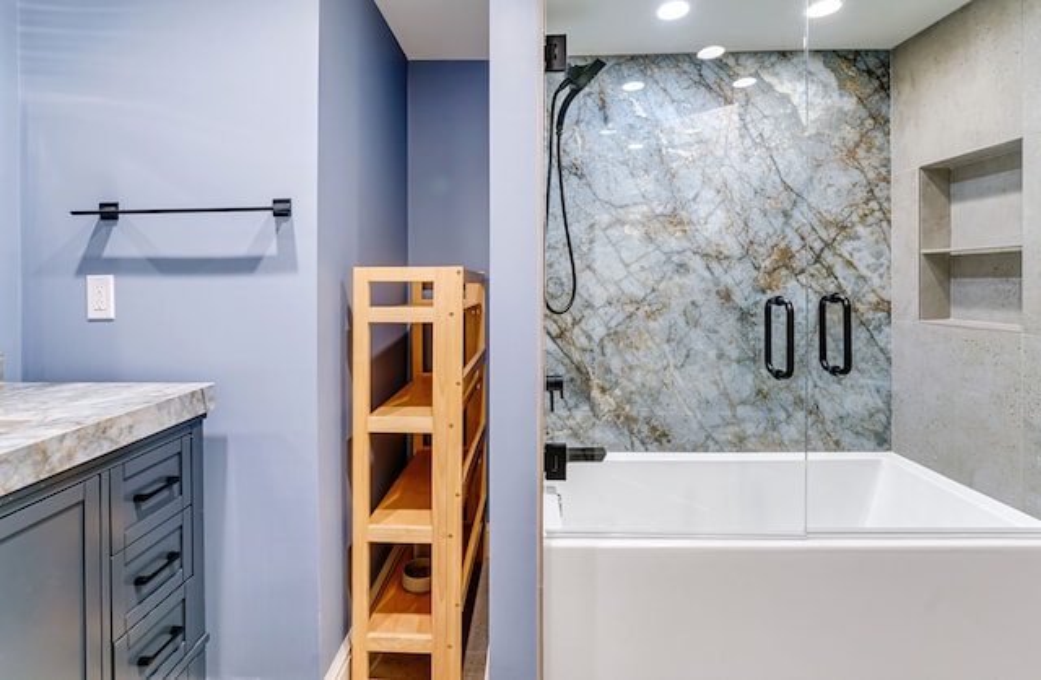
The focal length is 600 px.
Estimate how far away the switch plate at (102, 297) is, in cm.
168.5
